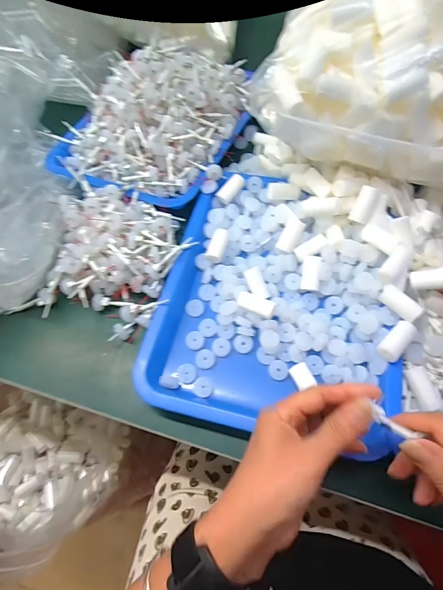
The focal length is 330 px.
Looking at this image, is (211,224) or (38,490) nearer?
(211,224)

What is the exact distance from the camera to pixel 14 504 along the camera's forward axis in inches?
24.84

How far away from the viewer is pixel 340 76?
1.062ft

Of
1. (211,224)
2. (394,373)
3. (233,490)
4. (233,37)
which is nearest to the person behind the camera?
(233,490)

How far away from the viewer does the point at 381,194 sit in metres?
0.380

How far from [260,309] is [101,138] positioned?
1.108ft

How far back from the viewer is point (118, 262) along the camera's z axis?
0.389 m

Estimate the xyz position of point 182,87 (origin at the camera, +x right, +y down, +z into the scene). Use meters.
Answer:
(-0.056, -0.293, 0.470)

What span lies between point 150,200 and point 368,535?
52.4cm

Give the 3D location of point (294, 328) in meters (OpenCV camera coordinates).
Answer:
(0.082, 0.037, 0.373)

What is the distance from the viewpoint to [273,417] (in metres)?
0.248

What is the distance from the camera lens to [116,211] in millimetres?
424

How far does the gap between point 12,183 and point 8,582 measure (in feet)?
3.533

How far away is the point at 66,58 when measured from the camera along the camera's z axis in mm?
557

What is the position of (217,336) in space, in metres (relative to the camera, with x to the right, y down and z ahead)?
(-0.004, 0.048, 0.384)

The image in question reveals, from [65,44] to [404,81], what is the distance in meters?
0.585

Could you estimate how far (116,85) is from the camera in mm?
470

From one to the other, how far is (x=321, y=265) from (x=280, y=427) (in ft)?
0.687

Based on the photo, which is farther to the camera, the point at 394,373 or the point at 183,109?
the point at 183,109

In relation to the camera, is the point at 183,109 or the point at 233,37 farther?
the point at 233,37

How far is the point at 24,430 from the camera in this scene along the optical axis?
2.178 feet

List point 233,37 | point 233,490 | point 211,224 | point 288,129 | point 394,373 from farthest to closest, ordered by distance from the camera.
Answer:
1. point 233,37
2. point 211,224
3. point 288,129
4. point 394,373
5. point 233,490

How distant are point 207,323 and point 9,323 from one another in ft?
0.851
